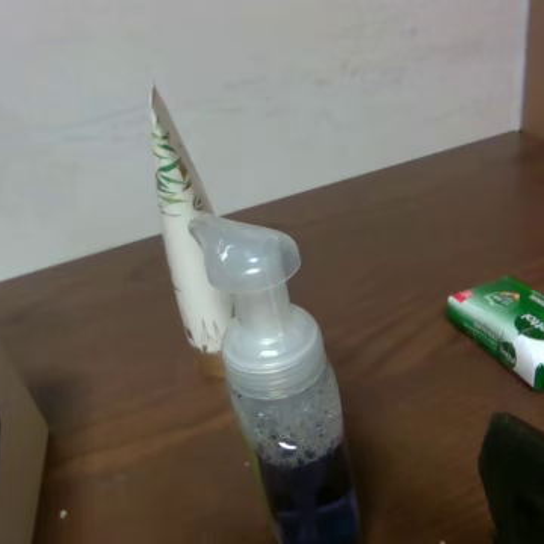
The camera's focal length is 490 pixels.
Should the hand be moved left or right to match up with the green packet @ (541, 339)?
Right, no doubt.
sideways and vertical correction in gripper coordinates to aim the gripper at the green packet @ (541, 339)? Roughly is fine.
It's 7 inches to the right and 4 inches down.
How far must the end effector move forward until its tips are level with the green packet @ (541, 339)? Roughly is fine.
7 inches ahead.
